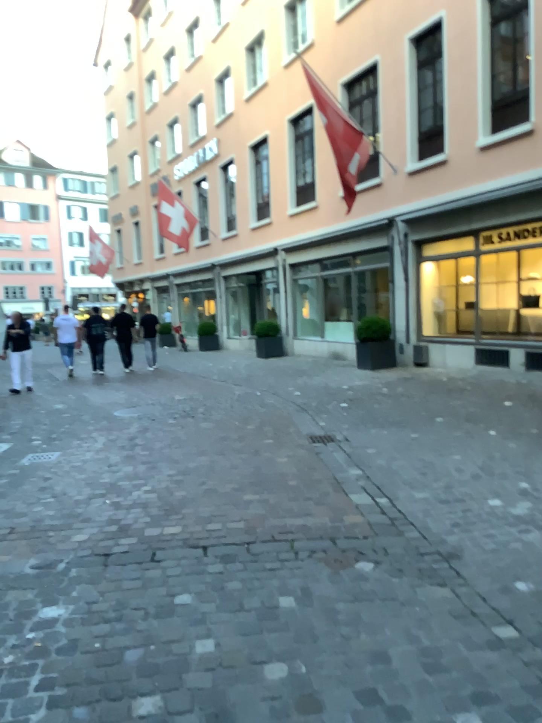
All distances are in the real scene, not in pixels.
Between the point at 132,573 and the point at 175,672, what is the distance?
0.93 m

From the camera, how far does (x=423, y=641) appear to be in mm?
2348

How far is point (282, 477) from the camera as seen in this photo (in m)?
4.63

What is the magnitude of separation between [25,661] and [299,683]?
1.05 m

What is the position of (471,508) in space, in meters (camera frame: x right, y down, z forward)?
(1.30, 1.00, 3.81)

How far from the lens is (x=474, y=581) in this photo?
2.84 metres

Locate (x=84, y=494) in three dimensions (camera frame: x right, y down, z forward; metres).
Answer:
(-1.39, 1.06, 4.45)

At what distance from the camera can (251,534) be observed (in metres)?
3.51

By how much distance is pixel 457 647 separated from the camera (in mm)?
2309

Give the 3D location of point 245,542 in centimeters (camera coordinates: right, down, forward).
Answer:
(-14, 108, 339)

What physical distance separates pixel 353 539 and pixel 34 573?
175cm

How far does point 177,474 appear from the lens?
482 cm

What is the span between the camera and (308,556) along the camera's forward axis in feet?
10.4

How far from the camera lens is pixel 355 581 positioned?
2877 mm

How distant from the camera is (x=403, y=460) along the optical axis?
4.87 meters
